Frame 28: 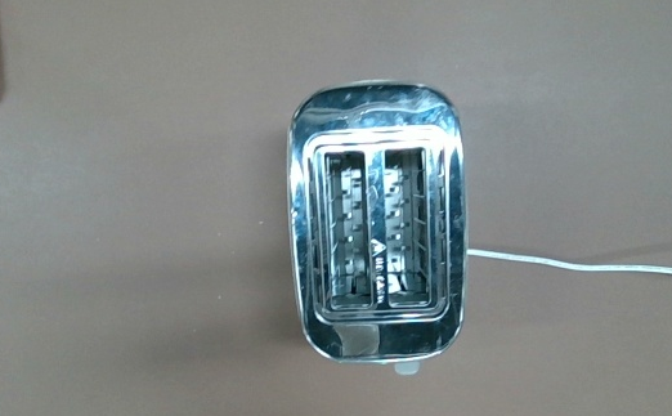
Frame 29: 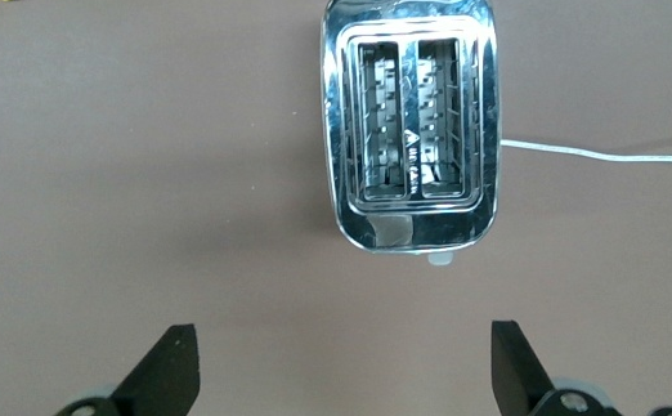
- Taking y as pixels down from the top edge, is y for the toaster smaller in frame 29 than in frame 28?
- Yes
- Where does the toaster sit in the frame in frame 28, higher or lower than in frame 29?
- Lower
